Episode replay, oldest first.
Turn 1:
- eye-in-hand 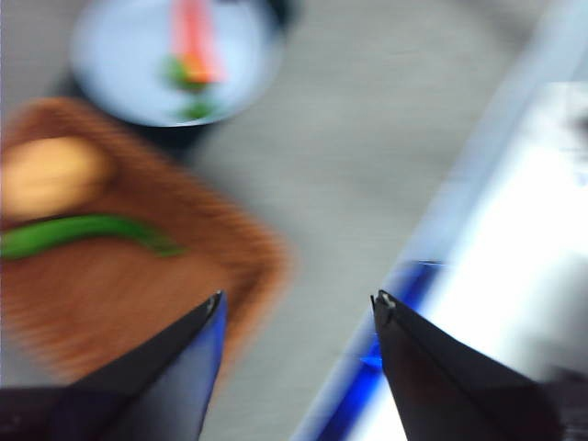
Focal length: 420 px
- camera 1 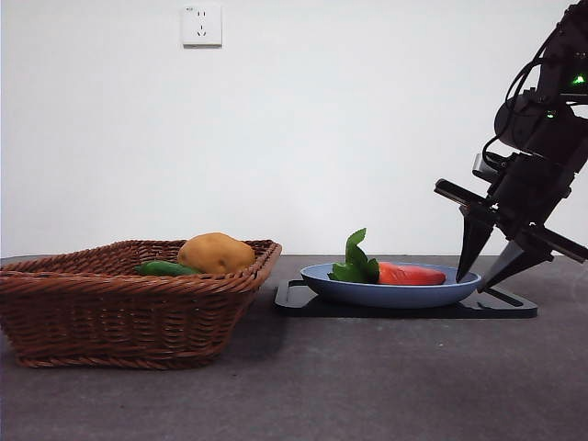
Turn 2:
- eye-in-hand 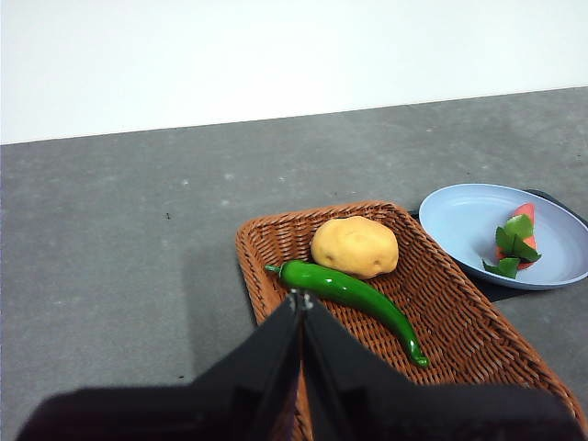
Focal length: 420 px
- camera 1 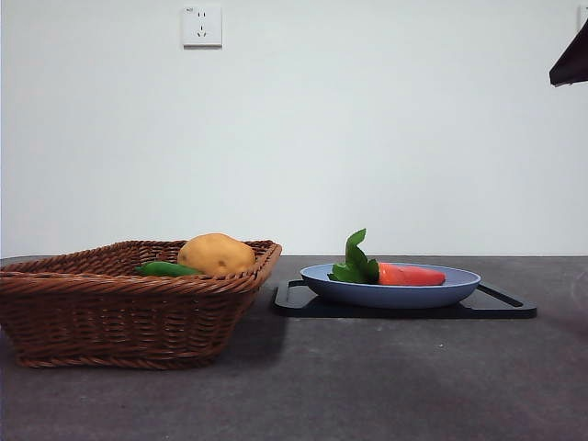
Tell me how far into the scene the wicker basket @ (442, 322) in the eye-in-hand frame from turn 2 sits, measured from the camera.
0.383 m
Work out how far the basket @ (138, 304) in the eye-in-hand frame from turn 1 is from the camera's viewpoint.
0.397 m
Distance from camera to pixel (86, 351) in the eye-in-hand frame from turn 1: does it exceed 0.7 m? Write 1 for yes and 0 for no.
0
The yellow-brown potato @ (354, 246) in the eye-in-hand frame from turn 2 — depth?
0.406 m
